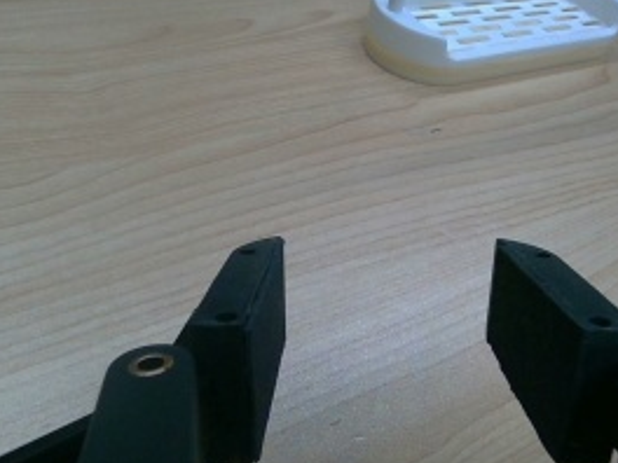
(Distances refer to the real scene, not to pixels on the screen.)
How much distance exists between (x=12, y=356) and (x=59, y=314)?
0.64 inches

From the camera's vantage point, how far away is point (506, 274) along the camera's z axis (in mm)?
93

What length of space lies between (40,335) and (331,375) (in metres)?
0.084

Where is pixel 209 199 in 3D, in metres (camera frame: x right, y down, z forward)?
(-0.036, -0.011, 0.189)

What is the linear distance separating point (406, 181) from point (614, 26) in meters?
0.189

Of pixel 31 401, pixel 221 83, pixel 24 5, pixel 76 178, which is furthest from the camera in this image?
pixel 24 5

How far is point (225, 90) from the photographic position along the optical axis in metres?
0.236

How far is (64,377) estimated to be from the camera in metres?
0.140

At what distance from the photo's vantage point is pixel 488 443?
13.6 cm

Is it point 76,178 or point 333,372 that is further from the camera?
point 76,178

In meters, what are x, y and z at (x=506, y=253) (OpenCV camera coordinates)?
(0.037, 0.004, 0.093)

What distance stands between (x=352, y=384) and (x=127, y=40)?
0.202 meters

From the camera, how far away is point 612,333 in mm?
67

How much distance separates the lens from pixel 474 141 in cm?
22.8

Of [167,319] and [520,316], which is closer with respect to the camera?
[520,316]

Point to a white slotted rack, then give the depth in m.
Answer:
(497,24), 0.285 m

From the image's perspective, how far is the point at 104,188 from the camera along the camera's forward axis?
0.188 meters

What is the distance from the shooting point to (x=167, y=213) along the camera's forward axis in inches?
7.19
